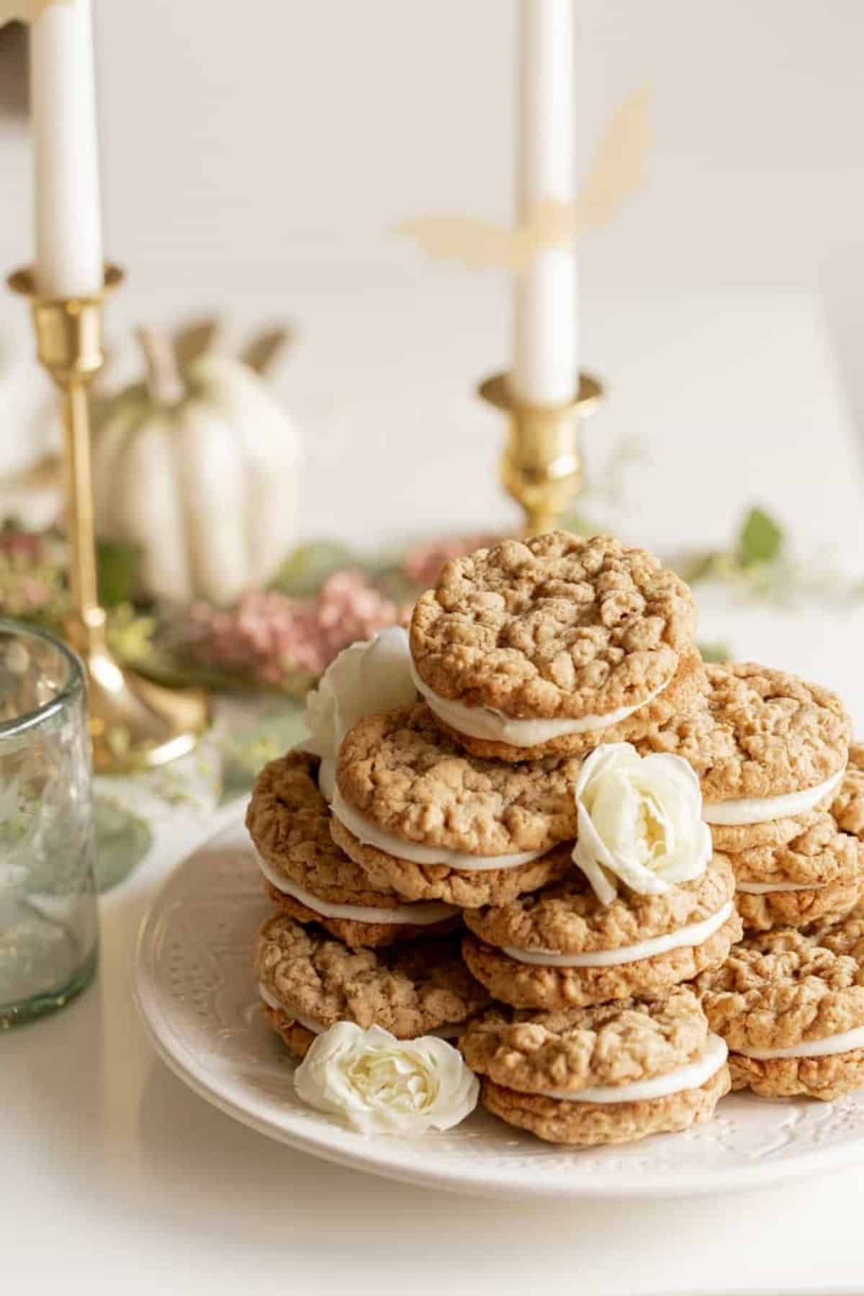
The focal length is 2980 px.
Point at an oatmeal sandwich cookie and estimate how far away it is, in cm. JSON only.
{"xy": [554, 646], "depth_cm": 82.0}
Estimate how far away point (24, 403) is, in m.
1.34
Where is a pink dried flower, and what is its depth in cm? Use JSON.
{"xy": [290, 628], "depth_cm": 111.1}
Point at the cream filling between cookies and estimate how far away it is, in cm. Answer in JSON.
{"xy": [520, 729], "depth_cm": 81.1}
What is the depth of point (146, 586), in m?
1.18
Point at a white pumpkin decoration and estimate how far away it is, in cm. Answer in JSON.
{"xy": [197, 474], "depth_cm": 116.6}
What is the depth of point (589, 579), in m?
0.85
